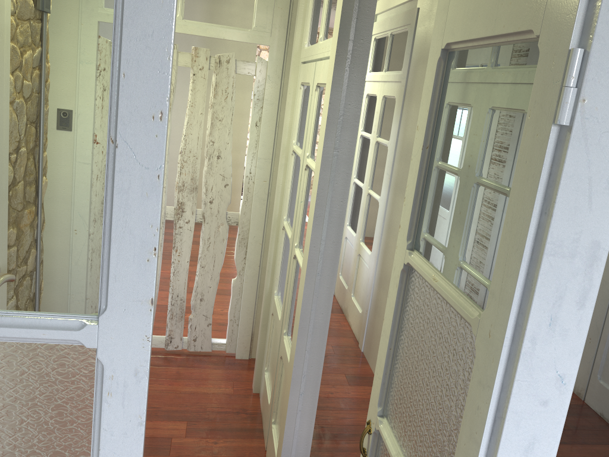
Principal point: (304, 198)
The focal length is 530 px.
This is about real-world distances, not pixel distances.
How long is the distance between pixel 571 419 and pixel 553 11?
3628mm

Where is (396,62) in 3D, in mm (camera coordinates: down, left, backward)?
(-1837, -1242, -7071)

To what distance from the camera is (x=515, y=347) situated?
78 centimetres

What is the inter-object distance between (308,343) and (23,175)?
1.56 meters

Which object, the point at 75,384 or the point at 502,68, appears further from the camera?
the point at 502,68

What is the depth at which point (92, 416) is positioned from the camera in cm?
72

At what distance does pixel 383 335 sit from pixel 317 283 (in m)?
0.70

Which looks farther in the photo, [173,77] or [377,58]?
[377,58]

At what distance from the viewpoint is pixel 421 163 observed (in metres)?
1.18

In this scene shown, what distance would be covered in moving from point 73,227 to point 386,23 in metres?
4.04

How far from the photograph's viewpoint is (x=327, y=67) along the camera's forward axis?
2.15 meters

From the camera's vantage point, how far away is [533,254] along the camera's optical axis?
759mm

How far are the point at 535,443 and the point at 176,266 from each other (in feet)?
10.1

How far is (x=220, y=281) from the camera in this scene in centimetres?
518

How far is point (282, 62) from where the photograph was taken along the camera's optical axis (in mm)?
3371

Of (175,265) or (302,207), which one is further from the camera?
(175,265)

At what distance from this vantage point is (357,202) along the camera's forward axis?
508cm

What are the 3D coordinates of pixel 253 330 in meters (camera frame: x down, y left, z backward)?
(0.94, 0.36, -3.77)

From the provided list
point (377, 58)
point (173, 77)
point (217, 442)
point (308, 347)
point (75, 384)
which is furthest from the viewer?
point (377, 58)

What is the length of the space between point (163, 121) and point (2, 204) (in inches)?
8.8

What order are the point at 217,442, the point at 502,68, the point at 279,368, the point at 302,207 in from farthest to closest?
the point at 217,442 → the point at 279,368 → the point at 302,207 → the point at 502,68

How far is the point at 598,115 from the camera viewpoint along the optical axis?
70cm

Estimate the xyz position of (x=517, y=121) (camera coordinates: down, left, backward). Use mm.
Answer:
(-124, -339, -839)
